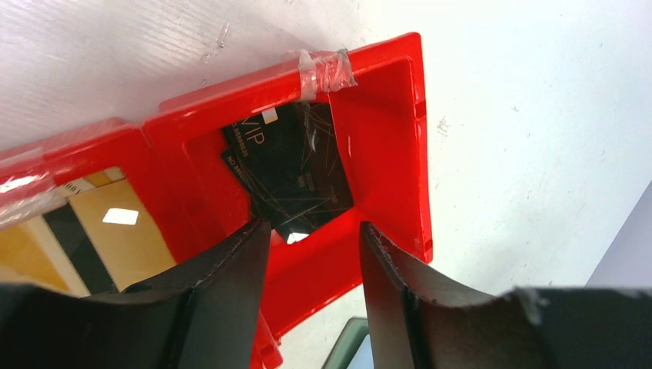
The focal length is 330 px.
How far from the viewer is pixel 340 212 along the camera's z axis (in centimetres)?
25.4

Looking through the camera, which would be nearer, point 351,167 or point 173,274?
point 173,274

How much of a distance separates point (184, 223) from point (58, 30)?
0.107 metres

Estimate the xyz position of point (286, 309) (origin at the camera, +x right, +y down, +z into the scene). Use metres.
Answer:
(-0.027, 0.086, 0.236)

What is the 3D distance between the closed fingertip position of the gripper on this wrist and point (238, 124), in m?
0.080

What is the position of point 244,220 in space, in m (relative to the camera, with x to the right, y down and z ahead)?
(-0.052, 0.021, 0.217)

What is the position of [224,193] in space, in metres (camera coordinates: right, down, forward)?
(-0.061, 0.003, 0.203)

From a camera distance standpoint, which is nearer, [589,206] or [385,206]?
[385,206]

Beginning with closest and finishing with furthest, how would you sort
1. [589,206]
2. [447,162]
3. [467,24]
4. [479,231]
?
[467,24] < [447,162] < [479,231] < [589,206]

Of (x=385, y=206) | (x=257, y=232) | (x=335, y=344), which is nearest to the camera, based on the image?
(x=257, y=232)

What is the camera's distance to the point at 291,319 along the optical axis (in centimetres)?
22.9

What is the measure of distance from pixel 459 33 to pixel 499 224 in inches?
9.54

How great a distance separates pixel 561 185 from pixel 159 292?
1.701 ft

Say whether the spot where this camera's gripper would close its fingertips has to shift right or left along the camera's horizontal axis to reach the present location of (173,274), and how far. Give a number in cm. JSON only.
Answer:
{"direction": "left", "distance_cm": 3.4}

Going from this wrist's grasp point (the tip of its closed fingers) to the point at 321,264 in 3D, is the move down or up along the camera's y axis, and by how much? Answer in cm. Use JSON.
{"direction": "down", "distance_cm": 4.3}

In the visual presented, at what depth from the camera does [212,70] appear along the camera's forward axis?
0.180m

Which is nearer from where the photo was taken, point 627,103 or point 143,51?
point 143,51

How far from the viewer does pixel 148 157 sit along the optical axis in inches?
4.18

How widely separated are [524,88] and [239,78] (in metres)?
0.283

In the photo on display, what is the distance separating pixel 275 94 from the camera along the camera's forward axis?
0.117 meters

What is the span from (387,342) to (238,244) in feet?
0.184

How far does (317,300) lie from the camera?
239 mm

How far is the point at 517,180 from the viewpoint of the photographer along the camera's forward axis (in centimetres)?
38.2

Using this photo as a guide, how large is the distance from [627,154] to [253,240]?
0.648 meters

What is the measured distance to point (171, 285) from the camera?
0.249 feet

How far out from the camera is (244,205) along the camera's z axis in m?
0.214

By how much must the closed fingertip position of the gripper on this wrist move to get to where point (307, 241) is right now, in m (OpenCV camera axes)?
(-0.008, 0.023, 0.103)
